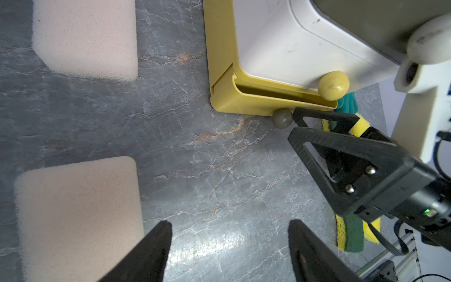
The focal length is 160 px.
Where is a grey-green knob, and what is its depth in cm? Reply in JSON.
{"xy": [282, 115], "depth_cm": 21.9}
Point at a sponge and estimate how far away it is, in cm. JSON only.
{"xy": [79, 203], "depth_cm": 12.4}
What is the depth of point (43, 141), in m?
0.133
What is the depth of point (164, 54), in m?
0.194
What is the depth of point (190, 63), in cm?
21.0
